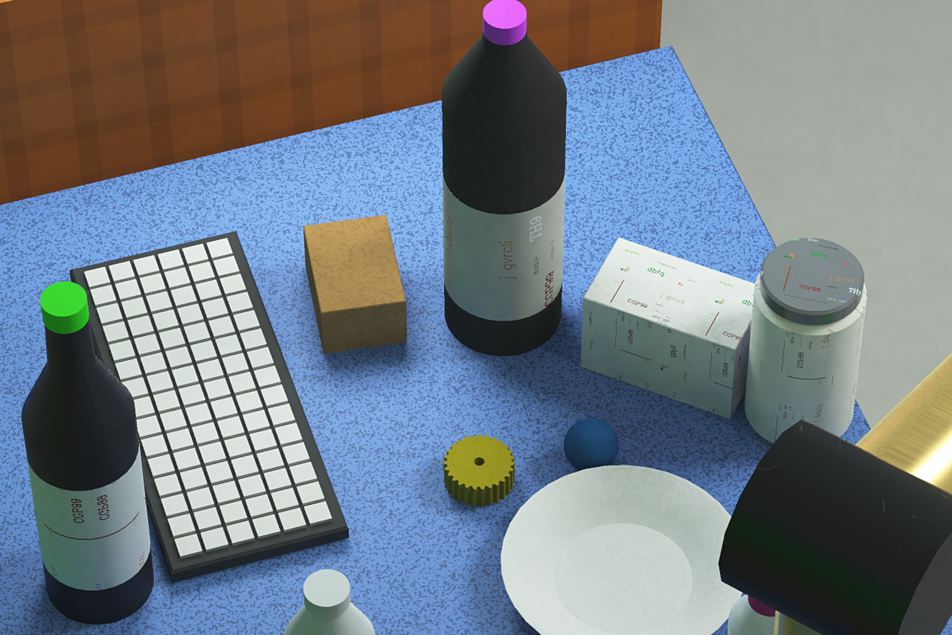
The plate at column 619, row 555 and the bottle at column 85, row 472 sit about 0.40 m from each other.
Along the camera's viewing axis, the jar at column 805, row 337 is 2.58 m out.
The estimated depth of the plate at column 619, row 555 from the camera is 2.61 m.
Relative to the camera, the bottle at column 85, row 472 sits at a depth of 2.45 m.
